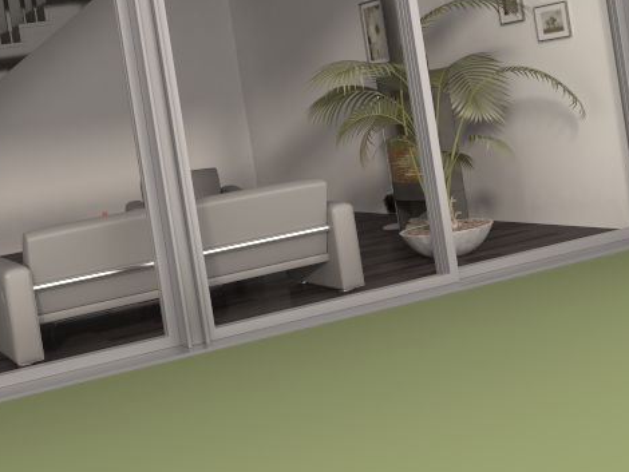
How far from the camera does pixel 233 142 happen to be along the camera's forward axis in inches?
529

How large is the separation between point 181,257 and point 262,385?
1.16 metres

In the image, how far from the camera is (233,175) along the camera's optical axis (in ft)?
44.1

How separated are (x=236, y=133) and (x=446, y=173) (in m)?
5.88

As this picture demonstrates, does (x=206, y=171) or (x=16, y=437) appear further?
(x=206, y=171)

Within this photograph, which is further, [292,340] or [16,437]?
[292,340]

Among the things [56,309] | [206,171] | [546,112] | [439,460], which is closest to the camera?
[439,460]

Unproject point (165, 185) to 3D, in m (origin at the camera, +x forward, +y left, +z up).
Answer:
(6.02, 0.76, 0.26)

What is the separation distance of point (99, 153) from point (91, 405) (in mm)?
7759

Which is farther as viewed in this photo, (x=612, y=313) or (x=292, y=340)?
(x=292, y=340)

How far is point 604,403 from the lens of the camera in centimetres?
426

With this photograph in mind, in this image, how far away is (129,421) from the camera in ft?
16.2

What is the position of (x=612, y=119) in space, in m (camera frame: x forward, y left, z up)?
(7.85, -1.95, 0.77)

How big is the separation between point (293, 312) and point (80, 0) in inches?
247

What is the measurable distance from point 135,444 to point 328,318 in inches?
76.6

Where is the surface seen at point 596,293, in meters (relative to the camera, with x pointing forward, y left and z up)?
(6.09, -1.41, -0.28)

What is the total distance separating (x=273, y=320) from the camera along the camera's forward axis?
6376mm

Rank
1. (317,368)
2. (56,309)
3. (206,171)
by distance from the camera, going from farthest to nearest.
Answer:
(206,171)
(56,309)
(317,368)

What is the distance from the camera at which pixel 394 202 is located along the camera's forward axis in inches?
384

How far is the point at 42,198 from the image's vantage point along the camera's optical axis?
1252 cm

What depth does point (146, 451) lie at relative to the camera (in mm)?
4481

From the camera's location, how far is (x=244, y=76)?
13.3m

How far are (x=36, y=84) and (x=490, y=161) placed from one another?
18.0 ft
